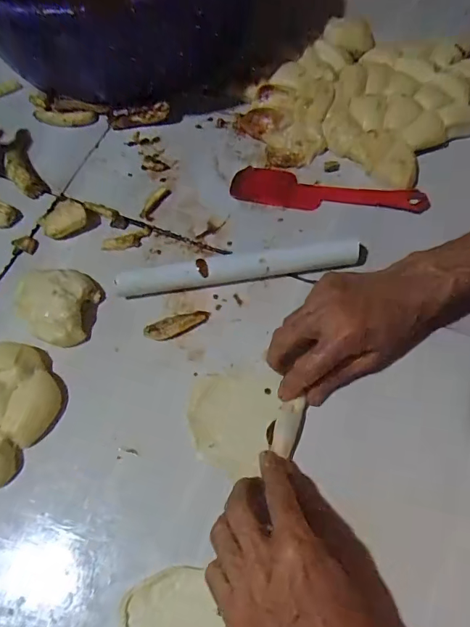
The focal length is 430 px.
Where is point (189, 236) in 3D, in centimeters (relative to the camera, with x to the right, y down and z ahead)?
(-4.8, -8.0, 44.9)

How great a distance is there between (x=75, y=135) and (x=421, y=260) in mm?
422

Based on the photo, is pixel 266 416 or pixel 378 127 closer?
pixel 266 416

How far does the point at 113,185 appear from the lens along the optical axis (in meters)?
0.483

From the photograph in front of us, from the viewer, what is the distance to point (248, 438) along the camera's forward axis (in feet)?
1.168

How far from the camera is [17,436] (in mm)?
353

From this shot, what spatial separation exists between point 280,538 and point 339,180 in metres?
0.365

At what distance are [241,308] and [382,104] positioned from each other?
29.1cm

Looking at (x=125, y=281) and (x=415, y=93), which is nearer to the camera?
(x=125, y=281)

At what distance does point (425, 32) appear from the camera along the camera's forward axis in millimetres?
780

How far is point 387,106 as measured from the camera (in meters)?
0.483

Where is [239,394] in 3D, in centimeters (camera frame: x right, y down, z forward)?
(0.4, 7.0, 37.3)

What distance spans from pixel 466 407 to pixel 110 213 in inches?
15.83

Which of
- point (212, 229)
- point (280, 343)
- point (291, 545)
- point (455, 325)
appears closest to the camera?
point (291, 545)

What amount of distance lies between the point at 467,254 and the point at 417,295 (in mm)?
57

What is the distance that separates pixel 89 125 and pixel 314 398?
0.418m

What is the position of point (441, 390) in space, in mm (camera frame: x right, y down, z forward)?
(197, 74, 408)

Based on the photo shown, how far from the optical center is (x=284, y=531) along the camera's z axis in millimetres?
269

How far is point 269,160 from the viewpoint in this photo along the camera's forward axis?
0.484m

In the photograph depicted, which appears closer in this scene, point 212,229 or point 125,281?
point 125,281

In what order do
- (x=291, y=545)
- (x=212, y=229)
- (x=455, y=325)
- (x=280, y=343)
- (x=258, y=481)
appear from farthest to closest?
(x=212, y=229), (x=455, y=325), (x=280, y=343), (x=258, y=481), (x=291, y=545)

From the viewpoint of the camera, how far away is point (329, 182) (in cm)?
47.5

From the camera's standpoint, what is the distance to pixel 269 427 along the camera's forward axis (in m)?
0.359
